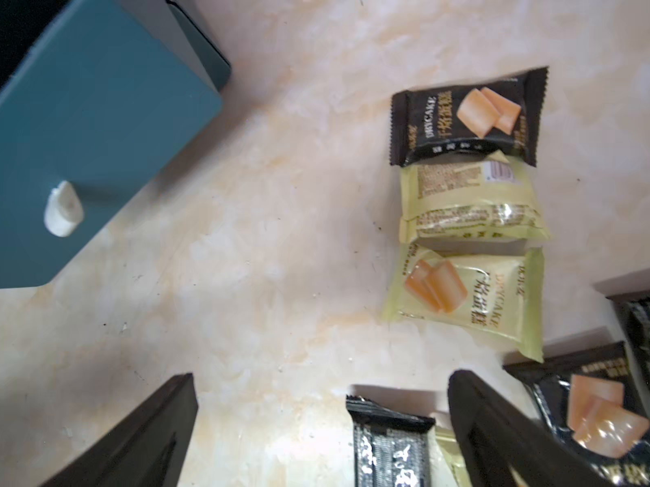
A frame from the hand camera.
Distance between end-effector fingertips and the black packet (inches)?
3.9 inches
